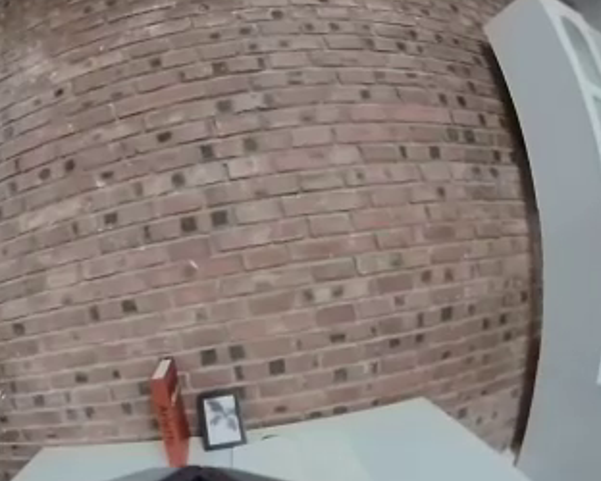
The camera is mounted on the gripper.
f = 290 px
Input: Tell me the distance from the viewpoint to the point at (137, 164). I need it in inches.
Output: About 27 inches
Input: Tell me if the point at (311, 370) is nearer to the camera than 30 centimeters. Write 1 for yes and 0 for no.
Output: 0
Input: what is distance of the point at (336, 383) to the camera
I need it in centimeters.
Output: About 76 centimeters
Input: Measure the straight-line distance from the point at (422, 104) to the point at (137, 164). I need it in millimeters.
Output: About 825 millimeters
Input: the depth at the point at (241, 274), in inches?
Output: About 28 inches
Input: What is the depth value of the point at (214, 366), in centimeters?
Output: About 68 centimeters
